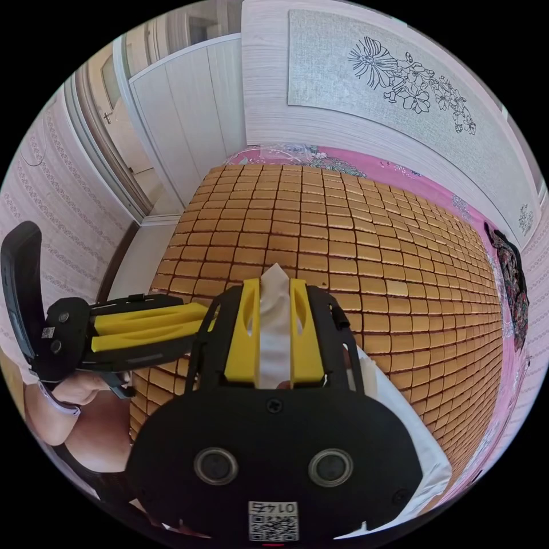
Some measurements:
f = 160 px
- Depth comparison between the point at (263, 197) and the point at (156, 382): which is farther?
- the point at (263, 197)
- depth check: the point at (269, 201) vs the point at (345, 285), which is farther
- the point at (269, 201)
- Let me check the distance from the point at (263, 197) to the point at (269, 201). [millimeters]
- approximately 14 mm
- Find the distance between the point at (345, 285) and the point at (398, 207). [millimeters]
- approximately 224 mm
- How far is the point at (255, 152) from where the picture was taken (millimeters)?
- approximately 305 mm
